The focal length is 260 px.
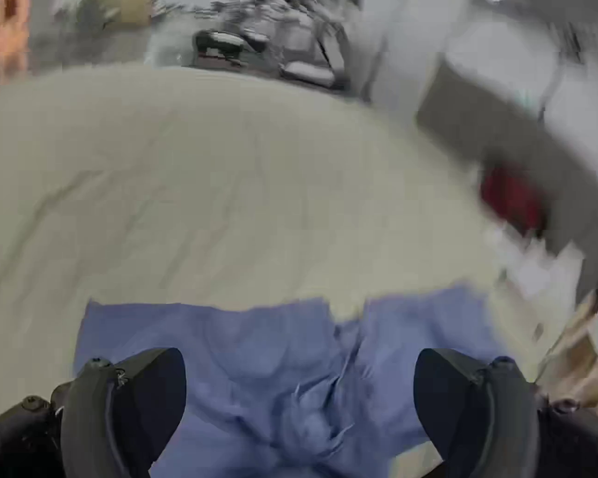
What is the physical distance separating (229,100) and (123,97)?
284mm

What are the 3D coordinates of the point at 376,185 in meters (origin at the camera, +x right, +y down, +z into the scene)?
(0.167, -0.114, 0.546)

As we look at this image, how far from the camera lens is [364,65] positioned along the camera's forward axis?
3080mm

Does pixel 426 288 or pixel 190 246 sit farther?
pixel 426 288

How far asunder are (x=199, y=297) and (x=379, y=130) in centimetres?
88.8

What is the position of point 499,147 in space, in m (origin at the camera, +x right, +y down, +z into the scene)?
(0.770, -0.343, 0.779)

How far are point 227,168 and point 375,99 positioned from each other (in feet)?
10.709

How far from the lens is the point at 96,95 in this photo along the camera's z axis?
456 mm

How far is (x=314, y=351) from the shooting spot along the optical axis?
23.5 cm

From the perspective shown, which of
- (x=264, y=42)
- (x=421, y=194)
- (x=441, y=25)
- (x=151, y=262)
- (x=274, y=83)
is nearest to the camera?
(x=151, y=262)

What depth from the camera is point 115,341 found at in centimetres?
17.7

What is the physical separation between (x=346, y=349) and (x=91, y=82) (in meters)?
0.893

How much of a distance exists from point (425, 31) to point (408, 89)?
0.743 metres

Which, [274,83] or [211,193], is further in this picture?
[274,83]

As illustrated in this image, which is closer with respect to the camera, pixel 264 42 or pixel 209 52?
pixel 209 52

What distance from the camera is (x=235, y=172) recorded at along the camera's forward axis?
1.321ft

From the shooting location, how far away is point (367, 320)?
0.290 meters

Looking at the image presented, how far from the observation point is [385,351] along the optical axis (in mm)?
261

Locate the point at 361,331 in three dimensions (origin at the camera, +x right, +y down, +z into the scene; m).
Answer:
(0.069, 0.103, 0.275)

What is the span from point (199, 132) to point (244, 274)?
331 mm

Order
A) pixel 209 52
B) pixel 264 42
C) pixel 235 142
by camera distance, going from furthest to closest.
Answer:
pixel 264 42 → pixel 209 52 → pixel 235 142

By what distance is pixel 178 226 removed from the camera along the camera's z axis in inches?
11.34

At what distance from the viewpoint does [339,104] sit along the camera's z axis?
99.0cm
